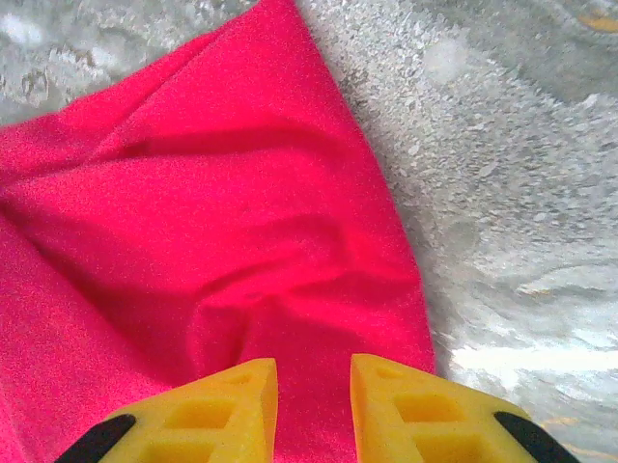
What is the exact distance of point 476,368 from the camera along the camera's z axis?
0.131 m

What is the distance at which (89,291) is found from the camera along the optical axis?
157mm

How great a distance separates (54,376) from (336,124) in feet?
0.446

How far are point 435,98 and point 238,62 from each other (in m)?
0.064

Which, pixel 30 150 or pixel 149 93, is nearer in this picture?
pixel 149 93

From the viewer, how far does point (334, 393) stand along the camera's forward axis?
0.407ft

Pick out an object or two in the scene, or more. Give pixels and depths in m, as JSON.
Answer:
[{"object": "t-shirt", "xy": [213, 222], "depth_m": 0.135}]

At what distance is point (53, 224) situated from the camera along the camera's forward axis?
161 mm

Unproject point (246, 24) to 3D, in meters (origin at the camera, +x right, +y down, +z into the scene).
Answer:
(-0.021, -0.068, 0.122)

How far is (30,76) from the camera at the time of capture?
0.187 meters

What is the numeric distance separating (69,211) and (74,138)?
1.43 inches

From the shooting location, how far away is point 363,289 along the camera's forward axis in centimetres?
12.6

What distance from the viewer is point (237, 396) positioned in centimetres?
7.1

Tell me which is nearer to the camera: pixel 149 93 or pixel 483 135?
pixel 483 135

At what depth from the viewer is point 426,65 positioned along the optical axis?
112 millimetres

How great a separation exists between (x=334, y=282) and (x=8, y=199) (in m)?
0.151

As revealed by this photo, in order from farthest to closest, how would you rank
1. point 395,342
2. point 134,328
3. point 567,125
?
1. point 134,328
2. point 395,342
3. point 567,125

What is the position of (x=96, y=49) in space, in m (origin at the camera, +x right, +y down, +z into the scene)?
(-0.095, -0.081, 0.165)
